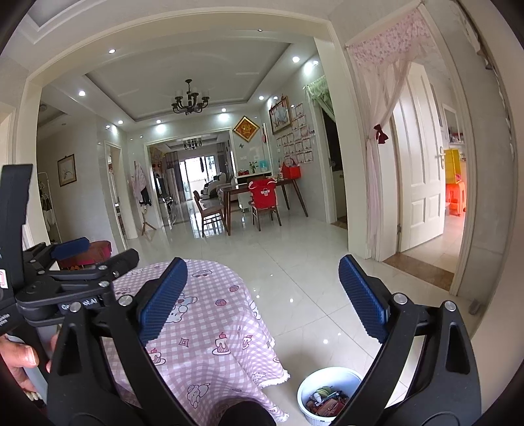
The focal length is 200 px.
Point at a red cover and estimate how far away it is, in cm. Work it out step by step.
Position in the image: (262, 190)
Edges: (261, 179), (265, 208)
Apparent span = √((265 - 261)² + (208 - 179)²) = 29 px
Actual span ≈ 48.1 cm
Distance = focal length × actual span / apparent span = 200 × 48.1 / 29 = 331.7 cm
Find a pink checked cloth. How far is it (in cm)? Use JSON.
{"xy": [213, 354], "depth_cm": 33.7}
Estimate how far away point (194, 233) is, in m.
3.745
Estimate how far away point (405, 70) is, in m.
0.990
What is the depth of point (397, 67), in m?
1.044
